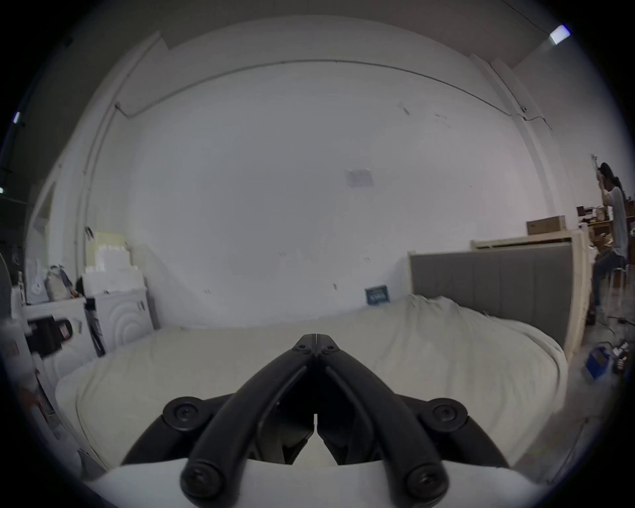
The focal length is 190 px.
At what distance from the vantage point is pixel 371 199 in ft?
4.614

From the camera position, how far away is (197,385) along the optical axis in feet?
1.537

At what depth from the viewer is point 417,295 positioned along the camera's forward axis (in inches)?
46.84

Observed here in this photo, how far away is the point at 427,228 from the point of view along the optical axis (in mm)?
1436

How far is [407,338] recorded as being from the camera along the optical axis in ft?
2.135

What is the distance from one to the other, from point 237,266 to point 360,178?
116.9 centimetres

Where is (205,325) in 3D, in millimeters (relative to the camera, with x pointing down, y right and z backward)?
(566, -894, -1258)

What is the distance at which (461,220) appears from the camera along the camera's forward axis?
4.846ft

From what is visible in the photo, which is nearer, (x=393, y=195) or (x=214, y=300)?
(x=214, y=300)

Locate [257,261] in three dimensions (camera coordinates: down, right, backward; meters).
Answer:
(0.052, -0.438, -1.318)

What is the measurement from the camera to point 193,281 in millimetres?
1273

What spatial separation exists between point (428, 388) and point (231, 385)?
61.0cm

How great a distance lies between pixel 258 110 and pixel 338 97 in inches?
30.87

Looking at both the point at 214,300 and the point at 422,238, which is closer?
the point at 214,300

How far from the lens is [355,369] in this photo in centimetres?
6.9

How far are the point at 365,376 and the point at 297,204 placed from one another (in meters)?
1.371

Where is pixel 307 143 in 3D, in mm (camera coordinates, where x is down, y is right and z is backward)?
(-916, -83, -1382)

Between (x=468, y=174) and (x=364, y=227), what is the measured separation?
148.6cm

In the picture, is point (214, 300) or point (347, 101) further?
point (347, 101)

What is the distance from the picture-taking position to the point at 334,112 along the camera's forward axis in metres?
1.413

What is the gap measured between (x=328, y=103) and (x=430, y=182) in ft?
3.988
